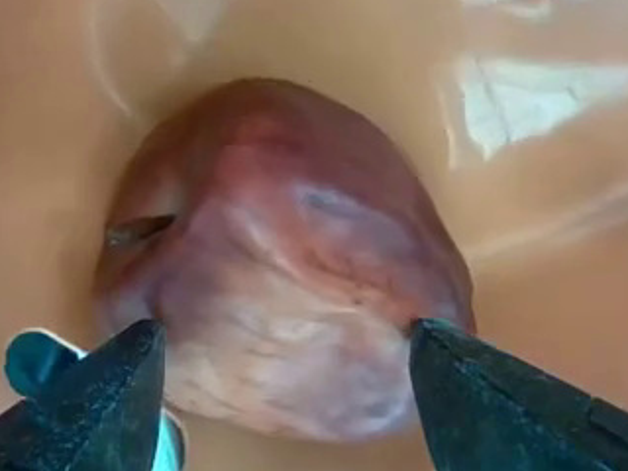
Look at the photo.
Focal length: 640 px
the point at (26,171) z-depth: 13 centimeters
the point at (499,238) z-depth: 17 centimeters
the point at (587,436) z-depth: 7 centimeters
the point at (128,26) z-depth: 13 centimeters
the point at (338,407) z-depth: 12 centimeters
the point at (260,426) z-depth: 13 centimeters
